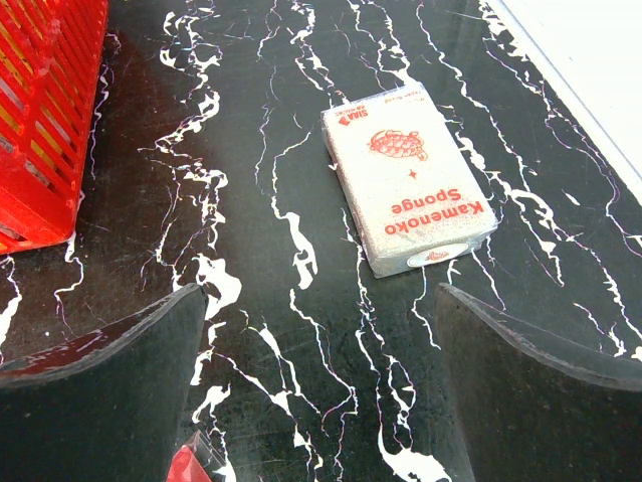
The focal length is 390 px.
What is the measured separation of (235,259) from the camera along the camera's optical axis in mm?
236

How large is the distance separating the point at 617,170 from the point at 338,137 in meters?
0.18

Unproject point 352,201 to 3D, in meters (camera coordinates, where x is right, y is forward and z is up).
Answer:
(0.018, 0.223, 0.022)

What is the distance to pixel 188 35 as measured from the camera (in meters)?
0.34

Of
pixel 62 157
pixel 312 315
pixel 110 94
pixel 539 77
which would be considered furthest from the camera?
pixel 110 94

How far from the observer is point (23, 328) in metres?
0.22

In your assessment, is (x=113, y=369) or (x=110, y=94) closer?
(x=113, y=369)

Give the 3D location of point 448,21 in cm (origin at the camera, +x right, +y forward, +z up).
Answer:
(10.8, 33.0, 18.5)

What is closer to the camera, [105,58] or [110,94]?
[110,94]

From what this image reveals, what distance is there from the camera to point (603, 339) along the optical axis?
198 millimetres

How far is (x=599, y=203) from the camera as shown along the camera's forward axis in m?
0.24

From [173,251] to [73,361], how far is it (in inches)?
6.63

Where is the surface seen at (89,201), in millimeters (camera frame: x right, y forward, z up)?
(-155, 264, 26)

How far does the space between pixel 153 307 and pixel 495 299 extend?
0.17m

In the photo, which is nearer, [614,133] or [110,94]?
[614,133]

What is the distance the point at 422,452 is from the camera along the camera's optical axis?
0.591 feet

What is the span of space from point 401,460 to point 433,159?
0.513ft

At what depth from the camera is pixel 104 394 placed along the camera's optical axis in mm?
80

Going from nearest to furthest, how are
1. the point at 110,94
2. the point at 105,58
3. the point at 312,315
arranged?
1. the point at 312,315
2. the point at 110,94
3. the point at 105,58

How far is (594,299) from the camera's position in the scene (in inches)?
8.21

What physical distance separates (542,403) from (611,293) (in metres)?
0.18

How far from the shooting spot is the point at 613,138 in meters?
0.26
